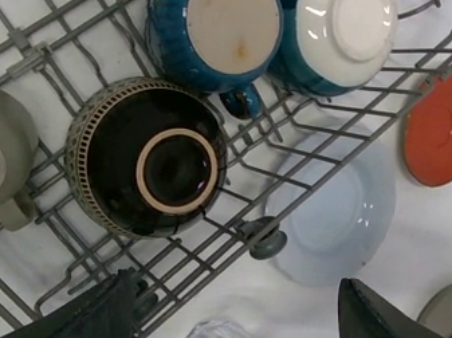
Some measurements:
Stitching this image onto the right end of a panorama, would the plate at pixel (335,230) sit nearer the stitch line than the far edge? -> No
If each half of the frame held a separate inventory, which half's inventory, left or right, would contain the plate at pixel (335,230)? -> Right
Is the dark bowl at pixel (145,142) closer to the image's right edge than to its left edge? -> No
